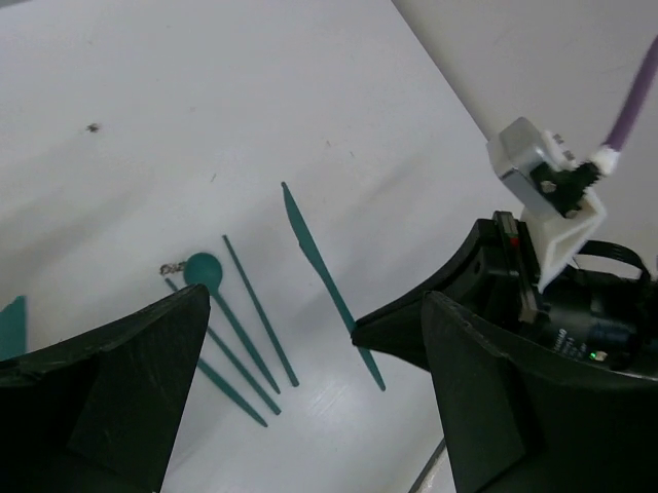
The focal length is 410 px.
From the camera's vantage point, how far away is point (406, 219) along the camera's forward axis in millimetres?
585

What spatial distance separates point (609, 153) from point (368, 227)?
1.263 feet

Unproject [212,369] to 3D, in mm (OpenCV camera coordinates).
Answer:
(-122, 124, 420)

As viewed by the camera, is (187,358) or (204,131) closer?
(187,358)

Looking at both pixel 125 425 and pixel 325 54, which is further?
pixel 325 54

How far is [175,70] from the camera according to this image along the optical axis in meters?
0.473

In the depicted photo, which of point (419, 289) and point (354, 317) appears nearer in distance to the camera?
point (419, 289)

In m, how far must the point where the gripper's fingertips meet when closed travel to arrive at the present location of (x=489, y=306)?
0.115

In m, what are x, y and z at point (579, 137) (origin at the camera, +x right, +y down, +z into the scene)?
(0.384, -0.173, 0.613)

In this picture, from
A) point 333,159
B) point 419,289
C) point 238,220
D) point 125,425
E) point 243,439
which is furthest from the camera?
point 333,159

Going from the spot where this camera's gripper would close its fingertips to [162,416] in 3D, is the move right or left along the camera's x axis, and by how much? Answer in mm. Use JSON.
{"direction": "left", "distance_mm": 40}

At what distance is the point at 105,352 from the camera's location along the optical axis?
8.4 centimetres

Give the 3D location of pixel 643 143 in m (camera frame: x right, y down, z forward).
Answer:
(0.442, -0.151, 0.562)

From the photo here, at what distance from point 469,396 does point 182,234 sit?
15.50 inches

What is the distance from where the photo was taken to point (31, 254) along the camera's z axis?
1.213 feet

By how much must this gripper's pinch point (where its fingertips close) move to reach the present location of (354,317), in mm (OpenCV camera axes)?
(38, 69, 361)

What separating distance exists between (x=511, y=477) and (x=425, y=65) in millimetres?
708

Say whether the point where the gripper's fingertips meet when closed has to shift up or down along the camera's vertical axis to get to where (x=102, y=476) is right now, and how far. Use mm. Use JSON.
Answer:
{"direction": "down", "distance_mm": 31}

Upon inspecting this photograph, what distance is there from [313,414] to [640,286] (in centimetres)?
34.8

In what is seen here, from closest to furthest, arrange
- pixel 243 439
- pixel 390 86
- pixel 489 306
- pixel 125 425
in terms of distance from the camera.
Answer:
pixel 125 425 → pixel 489 306 → pixel 243 439 → pixel 390 86

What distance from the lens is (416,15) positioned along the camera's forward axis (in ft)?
2.211

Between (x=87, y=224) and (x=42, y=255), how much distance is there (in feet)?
0.157

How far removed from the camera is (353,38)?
615 millimetres

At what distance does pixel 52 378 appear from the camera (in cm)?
6.7

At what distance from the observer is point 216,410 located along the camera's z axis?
0.414 m

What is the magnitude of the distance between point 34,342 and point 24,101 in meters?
0.236

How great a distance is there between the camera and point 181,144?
1.501 feet
